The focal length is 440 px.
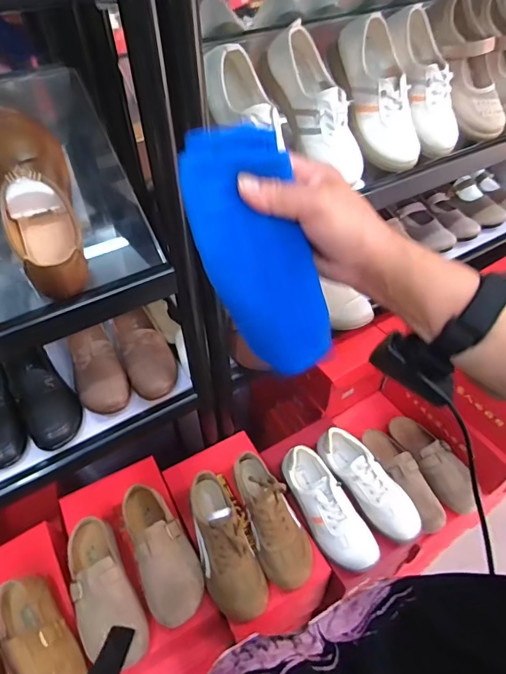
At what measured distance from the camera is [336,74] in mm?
699

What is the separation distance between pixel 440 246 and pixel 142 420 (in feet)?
2.490

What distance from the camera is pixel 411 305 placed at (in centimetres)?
32.5

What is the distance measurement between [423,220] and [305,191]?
836mm

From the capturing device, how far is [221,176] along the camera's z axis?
0.970ft

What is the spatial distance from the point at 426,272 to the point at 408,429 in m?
0.682

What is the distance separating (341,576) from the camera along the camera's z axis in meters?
0.724

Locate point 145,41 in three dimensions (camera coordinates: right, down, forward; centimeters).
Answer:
(-9.3, -25.5, 37.6)

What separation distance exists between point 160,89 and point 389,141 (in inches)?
16.02

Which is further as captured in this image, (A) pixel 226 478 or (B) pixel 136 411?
(A) pixel 226 478

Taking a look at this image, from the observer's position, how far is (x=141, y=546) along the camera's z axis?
680mm

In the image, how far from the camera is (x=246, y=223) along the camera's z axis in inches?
12.26

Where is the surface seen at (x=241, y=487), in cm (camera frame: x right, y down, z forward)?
(-2.0, 27.0, 78.4)

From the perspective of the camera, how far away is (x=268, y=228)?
1.026 feet

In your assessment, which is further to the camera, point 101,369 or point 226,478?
point 226,478

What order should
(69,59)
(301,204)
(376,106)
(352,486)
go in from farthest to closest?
(352,486), (376,106), (69,59), (301,204)

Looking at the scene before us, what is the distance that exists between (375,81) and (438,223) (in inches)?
17.01

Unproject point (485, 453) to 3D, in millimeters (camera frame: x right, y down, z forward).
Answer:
(446, 223, 836)

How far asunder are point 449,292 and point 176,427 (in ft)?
3.412

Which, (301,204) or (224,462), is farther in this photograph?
(224,462)

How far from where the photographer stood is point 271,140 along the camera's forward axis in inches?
11.52

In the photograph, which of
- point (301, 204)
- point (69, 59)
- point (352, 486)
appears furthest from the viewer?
point (352, 486)

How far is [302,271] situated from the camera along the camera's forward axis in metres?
0.327
